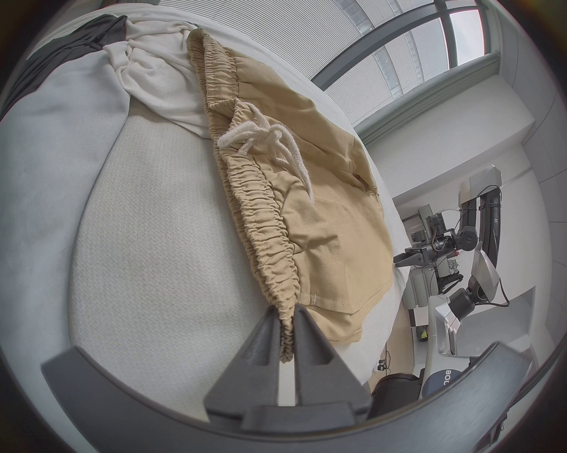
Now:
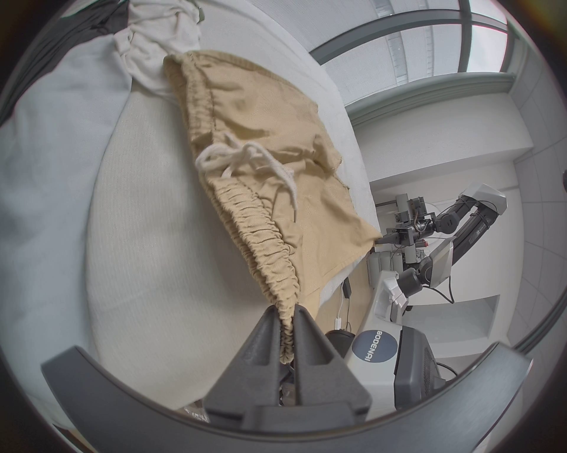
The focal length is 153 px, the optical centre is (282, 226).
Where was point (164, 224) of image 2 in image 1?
[191, 321]
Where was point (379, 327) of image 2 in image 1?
[446, 366]
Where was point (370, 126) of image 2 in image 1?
[379, 143]
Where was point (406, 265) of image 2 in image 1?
[440, 280]
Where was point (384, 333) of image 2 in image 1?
[452, 371]
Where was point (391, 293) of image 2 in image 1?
[445, 320]
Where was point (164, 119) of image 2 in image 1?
[175, 150]
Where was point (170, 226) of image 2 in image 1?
[202, 321]
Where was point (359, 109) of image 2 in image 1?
[365, 129]
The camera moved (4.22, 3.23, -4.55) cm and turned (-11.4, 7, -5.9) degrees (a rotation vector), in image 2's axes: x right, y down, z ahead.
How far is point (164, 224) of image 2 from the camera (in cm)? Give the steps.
Match in image 1: (191, 321)
Lens distortion: too large to triangulate
Estimated depth ≈ 11.1 cm
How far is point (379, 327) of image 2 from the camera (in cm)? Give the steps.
Match in image 1: (446, 366)
Lens distortion: too large to triangulate
Estimated depth ≈ 22.3 cm
